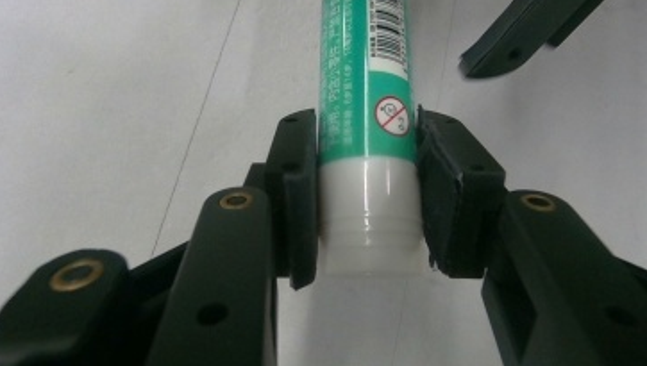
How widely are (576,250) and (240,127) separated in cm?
12.3

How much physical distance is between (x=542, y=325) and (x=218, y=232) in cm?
5.4

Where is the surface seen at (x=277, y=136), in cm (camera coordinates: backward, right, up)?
(-8.9, -1.0, 1.1)

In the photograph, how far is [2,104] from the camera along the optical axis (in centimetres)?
15.2

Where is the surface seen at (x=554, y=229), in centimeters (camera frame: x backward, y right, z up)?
(-6.6, 4.1, -0.8)

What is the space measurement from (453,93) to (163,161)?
120 mm

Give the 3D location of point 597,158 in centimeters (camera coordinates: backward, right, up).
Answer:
(-15.9, 11.6, 1.1)

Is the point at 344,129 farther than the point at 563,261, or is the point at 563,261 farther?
the point at 344,129

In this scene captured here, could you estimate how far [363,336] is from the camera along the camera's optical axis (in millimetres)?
137

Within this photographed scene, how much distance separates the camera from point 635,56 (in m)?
0.172

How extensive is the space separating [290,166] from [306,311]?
0.078m

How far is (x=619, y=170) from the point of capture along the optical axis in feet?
0.518

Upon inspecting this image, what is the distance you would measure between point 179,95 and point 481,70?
11.6 centimetres

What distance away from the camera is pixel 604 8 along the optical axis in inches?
6.98

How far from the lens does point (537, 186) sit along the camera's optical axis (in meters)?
0.154

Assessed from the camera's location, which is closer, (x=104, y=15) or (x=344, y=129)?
(x=344, y=129)

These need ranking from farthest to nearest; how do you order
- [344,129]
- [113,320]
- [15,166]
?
[15,166], [344,129], [113,320]

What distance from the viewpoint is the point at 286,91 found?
15.8cm

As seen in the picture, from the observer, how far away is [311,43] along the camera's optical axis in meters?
0.164

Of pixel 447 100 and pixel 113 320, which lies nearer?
pixel 113 320

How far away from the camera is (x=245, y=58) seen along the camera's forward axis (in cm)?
16.1

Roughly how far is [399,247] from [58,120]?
0.141 meters

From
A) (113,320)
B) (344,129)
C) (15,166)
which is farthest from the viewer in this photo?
(15,166)
